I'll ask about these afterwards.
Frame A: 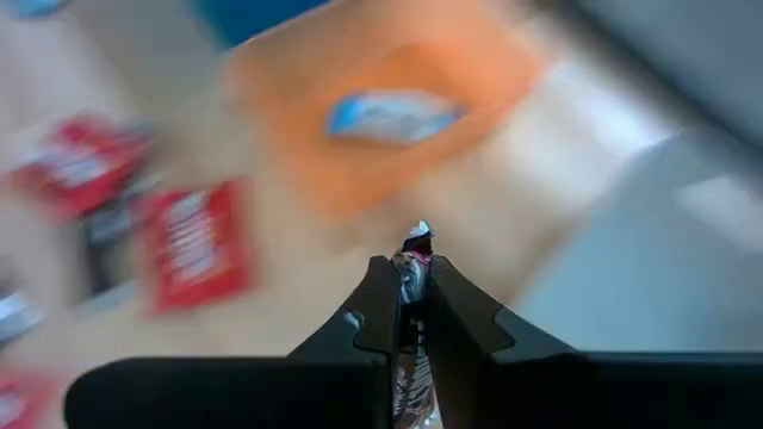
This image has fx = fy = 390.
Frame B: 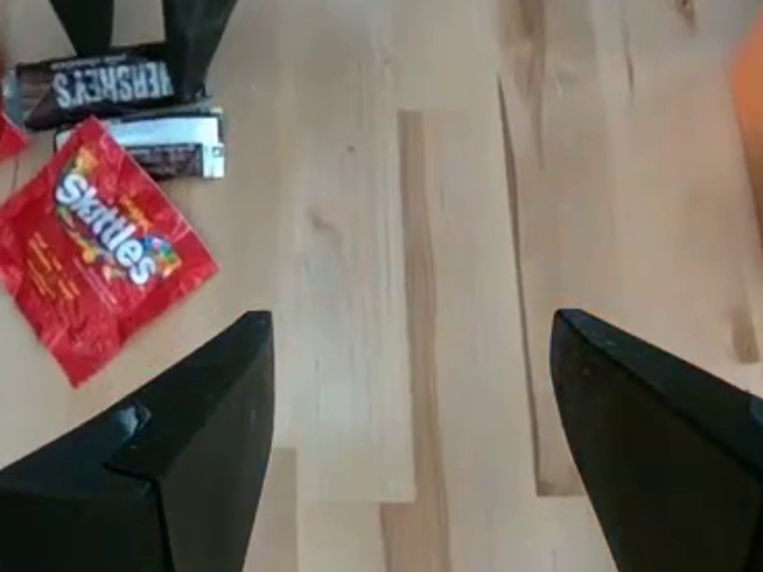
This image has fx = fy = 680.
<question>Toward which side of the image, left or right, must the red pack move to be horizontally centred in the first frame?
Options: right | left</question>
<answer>right</answer>
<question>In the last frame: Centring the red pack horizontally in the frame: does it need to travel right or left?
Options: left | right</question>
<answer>right</answer>
